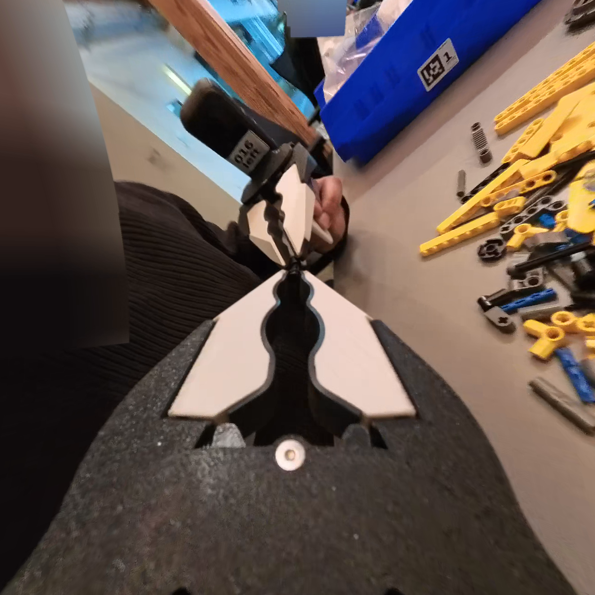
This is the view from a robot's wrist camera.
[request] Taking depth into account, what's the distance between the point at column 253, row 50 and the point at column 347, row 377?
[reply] 648.1cm
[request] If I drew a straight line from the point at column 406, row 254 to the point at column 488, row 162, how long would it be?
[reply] 9.9cm
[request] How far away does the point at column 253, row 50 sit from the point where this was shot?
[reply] 459.3cm
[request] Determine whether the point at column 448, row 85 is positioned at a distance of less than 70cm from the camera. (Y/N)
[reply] Y
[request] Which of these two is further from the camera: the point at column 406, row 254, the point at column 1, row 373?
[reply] the point at column 406, row 254
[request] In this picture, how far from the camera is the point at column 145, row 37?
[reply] 390.5cm
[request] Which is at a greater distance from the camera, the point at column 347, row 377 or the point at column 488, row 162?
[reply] the point at column 488, row 162
